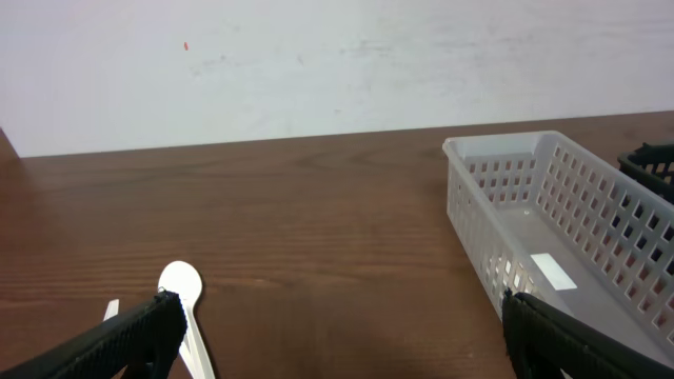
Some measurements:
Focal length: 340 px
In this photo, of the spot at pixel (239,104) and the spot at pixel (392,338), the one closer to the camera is the spot at pixel (392,338).
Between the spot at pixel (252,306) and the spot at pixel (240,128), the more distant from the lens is the spot at pixel (240,128).
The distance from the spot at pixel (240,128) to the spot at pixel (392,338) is 18.2 inches.
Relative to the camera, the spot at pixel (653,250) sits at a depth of 10.2 inches.
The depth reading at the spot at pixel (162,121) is 23.6 inches.
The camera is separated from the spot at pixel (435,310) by 11.5 inches.
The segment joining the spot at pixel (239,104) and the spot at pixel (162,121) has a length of 5.6 inches.
